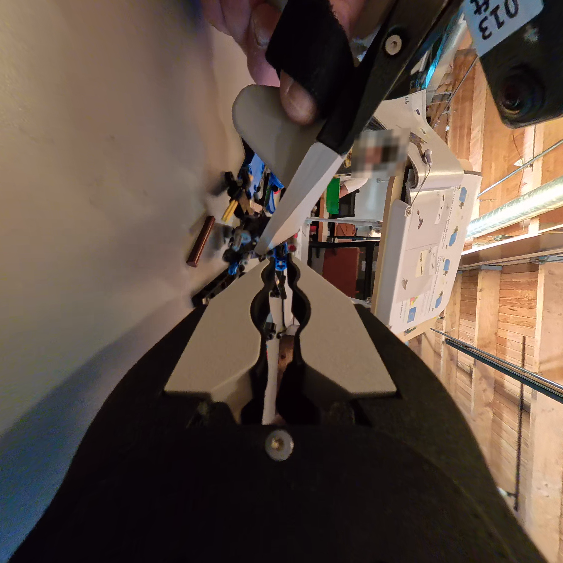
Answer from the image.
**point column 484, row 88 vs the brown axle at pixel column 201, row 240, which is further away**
Point column 484, row 88, I'd say.

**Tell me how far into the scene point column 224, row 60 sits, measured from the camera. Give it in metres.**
0.167 metres from the camera.

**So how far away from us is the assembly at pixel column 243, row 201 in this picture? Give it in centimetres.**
16.1 centimetres from the camera.

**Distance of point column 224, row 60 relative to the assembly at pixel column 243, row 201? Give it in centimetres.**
My estimate is 10.2 centimetres.

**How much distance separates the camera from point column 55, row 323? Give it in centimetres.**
It's about 7.6 centimetres away.

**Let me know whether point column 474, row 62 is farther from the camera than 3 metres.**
yes

